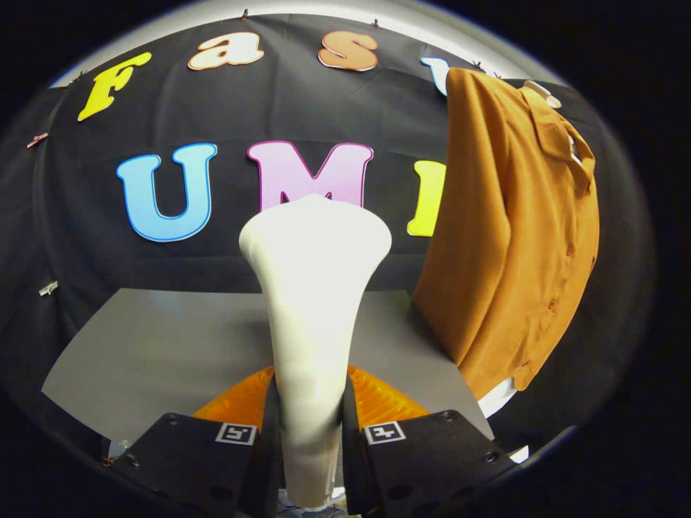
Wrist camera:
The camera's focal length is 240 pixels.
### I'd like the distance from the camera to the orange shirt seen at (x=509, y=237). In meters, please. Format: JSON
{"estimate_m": 0.173}

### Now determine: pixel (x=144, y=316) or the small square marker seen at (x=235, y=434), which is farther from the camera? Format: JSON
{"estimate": "pixel (x=144, y=316)"}

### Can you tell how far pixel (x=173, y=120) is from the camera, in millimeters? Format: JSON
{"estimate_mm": 398}

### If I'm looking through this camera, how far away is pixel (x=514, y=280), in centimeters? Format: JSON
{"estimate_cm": 19.2}

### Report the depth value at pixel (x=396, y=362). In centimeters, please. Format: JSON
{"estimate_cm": 22.9}

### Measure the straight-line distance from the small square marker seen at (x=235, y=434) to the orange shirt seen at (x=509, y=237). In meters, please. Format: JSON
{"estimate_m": 0.239}

